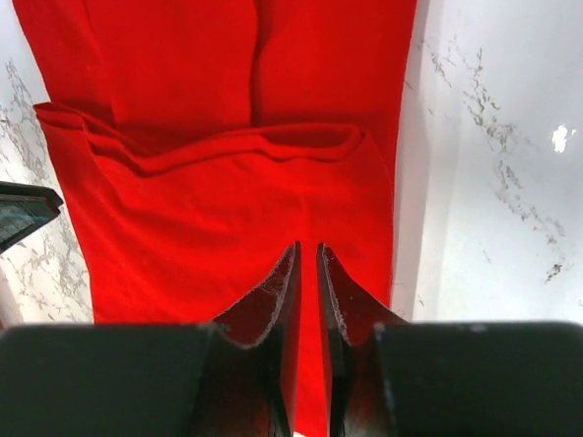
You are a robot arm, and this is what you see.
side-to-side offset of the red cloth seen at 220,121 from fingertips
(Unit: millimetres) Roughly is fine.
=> left: 43 millimeters
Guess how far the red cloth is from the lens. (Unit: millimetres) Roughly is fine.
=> 190 millimeters
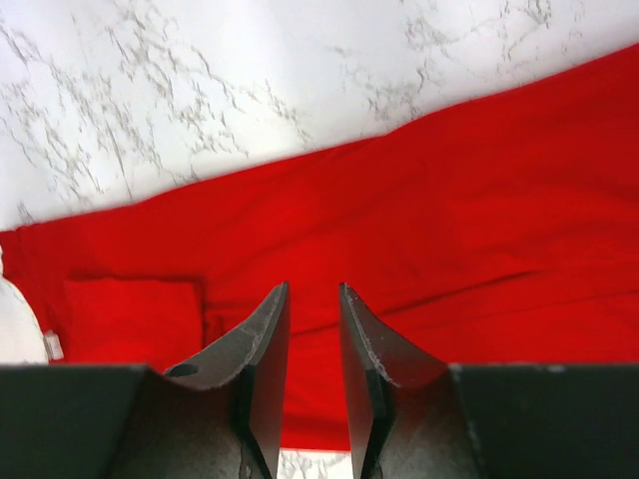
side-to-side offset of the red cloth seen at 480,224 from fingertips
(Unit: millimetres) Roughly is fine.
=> right: 108 millimeters
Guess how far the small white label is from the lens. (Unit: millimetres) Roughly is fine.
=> 405 millimeters
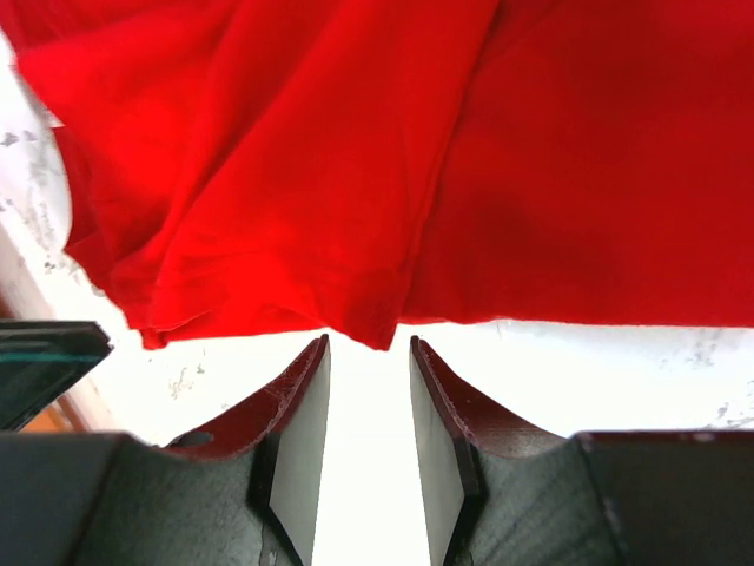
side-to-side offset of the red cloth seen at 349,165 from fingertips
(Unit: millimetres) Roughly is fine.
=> left: 5 millimeters
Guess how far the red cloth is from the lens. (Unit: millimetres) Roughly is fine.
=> 138 millimeters
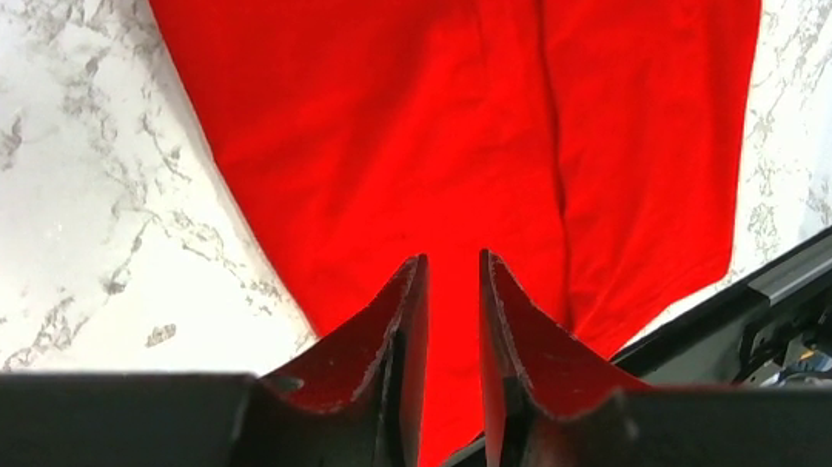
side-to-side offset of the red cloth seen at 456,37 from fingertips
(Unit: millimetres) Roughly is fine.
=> right: 2 millimeters
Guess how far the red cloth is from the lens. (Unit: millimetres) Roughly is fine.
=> 209 millimeters
